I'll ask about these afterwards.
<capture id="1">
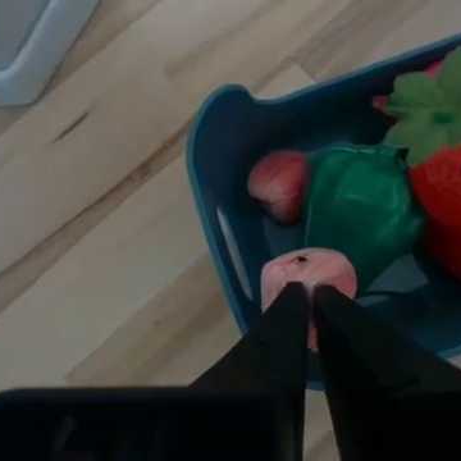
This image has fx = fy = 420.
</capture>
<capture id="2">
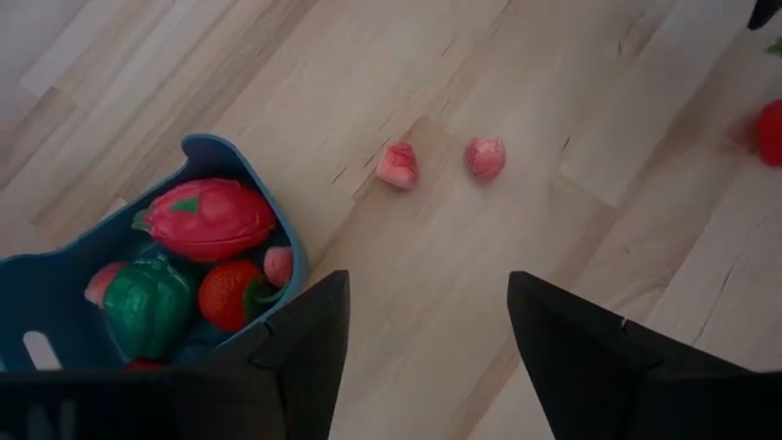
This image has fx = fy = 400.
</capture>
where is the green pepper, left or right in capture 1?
right

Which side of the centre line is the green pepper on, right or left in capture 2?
left

